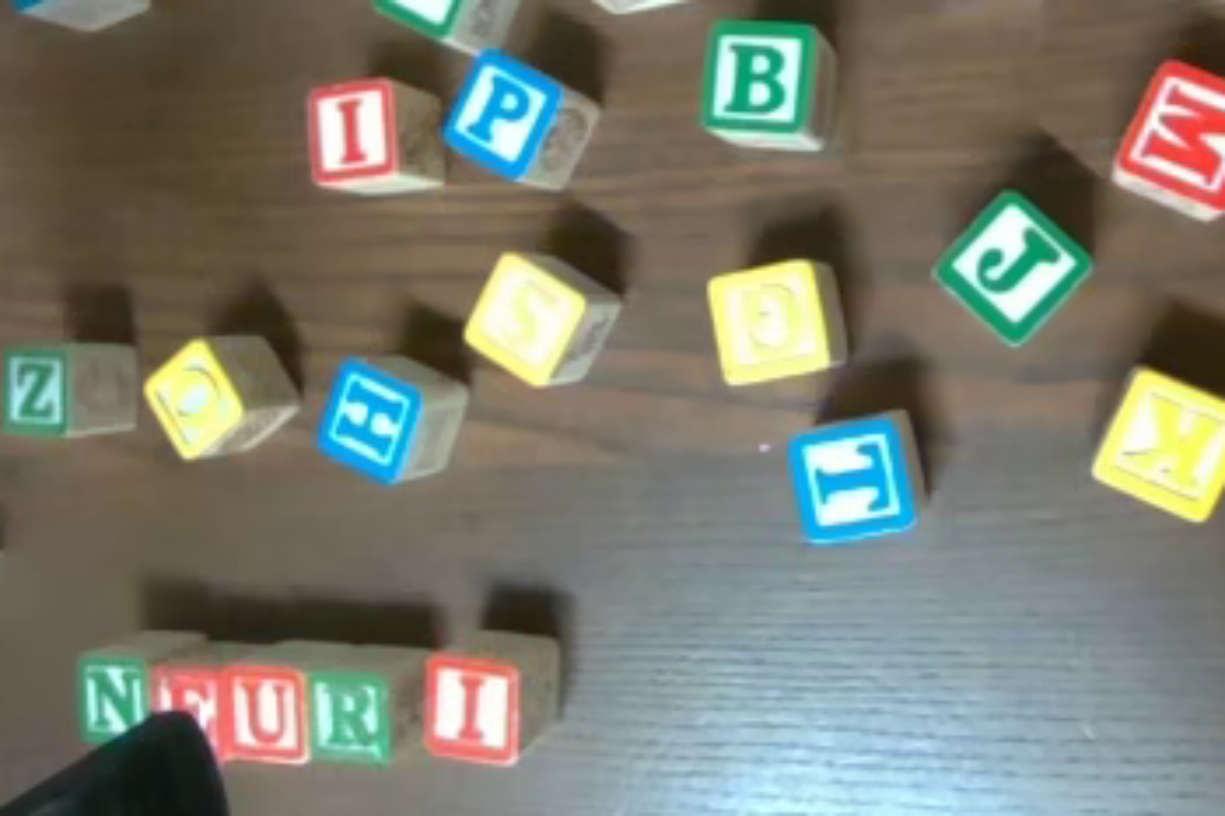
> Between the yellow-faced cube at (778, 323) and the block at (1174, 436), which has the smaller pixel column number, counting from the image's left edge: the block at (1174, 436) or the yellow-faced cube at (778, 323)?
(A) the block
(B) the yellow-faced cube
B
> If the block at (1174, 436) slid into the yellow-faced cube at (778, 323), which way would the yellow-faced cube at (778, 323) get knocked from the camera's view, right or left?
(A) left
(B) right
A
